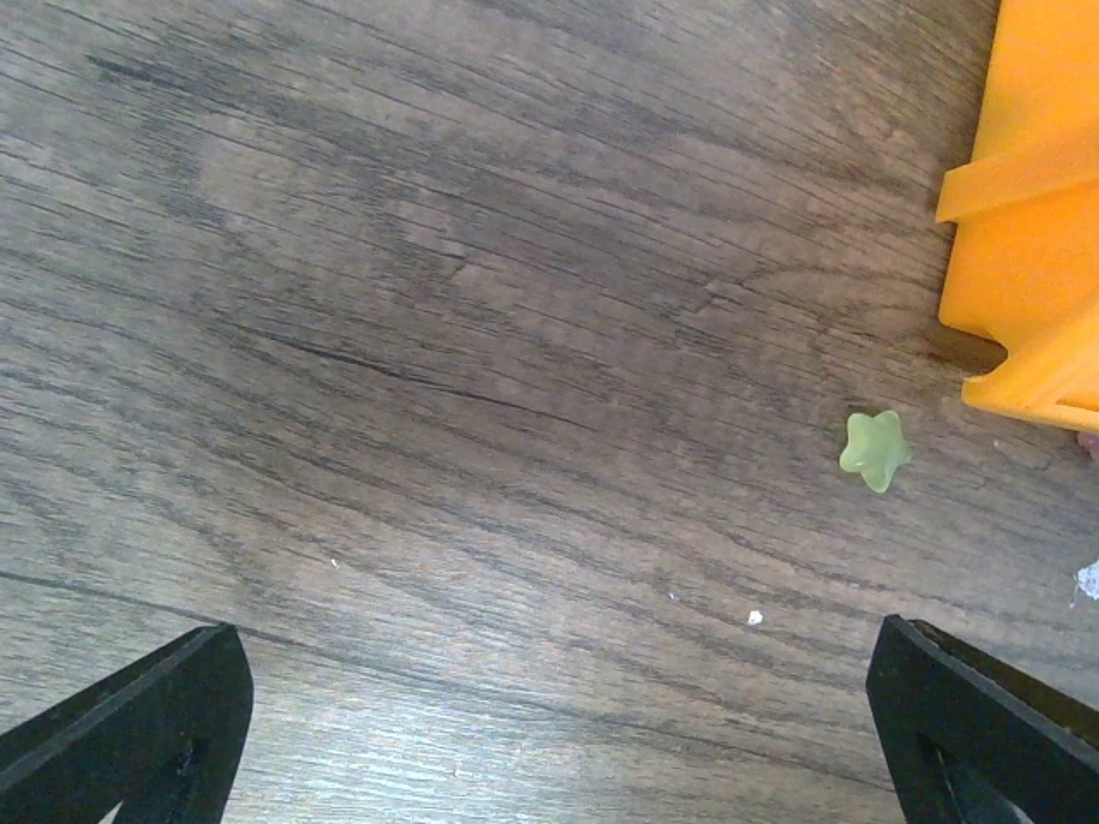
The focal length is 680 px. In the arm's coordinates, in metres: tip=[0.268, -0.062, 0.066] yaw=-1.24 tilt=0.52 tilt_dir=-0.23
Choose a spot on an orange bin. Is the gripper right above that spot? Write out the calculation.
Orange bin: pixel (1020, 290)
Spot straight below the gripper: (484, 572)
Gap right in the image ≈ 0.125 m
Gap up in the image ≈ 0.064 m
Image right, in the arm's axes = (cos(yaw), sin(yaw)) = (cos(-1.24), sin(-1.24)) = (0.325, -0.946)
Image up, in the arm's axes = (-sin(yaw), cos(yaw)) = (0.946, 0.325)
Move = gap right × image right + gap up × image up = 0.125 × (0.325, -0.946) + 0.064 × (0.946, 0.325) = (0.101, -0.097) m
New position = tip + move = (0.268, -0.062) + (0.101, -0.097) = (0.369, -0.159) m
Length of the move = √(0.101² + (-0.097)²) = 0.140 m
Lined up (within 0.02 m)? 0.140 ≥ 0.02, so no
